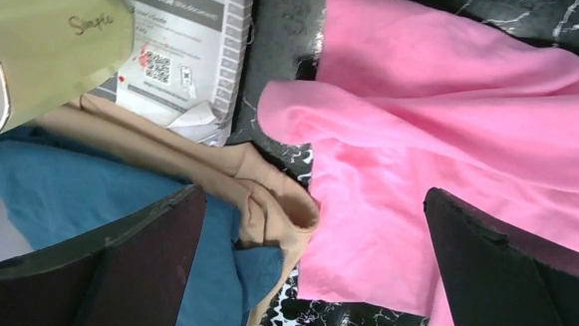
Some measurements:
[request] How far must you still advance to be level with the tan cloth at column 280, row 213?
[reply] Looking down the gripper's axis, the fingertips are behind the tan cloth at column 280, row 213 by 3.0 in.
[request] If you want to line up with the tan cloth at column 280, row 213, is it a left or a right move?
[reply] The lateral correction needed for the tan cloth at column 280, row 213 is to the left.
